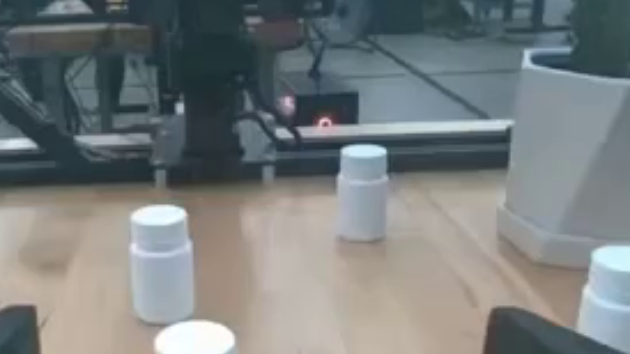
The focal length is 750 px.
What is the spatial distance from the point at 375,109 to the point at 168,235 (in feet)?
10.043

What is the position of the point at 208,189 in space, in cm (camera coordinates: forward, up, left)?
(73.1, -1.3, 10.7)

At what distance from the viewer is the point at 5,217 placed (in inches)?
25.51

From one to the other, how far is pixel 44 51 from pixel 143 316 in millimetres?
1457

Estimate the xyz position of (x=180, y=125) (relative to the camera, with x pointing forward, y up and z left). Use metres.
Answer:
(0.827, 0.058, 0.152)

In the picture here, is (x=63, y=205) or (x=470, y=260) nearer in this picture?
(x=470, y=260)

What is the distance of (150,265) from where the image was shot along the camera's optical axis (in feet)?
1.510

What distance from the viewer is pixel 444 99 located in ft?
11.991

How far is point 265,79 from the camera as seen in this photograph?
2.454ft

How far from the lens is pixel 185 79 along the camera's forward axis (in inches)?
28.18

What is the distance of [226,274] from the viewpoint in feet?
1.803

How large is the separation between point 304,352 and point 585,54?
0.298m

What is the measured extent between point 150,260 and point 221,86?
30.6 cm

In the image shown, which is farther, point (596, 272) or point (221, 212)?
point (221, 212)

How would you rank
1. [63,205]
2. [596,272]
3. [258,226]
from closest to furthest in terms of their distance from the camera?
1. [596,272]
2. [258,226]
3. [63,205]

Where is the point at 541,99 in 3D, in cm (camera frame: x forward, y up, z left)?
(56.6, 5.4, -15.7)

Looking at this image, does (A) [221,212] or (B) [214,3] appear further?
(A) [221,212]

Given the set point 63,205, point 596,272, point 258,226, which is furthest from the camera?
point 63,205

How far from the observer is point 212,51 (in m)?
0.705

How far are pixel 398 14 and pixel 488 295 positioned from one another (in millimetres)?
4181

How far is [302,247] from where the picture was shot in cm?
59.9

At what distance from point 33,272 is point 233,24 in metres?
0.250

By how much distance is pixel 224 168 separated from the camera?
2.442 ft
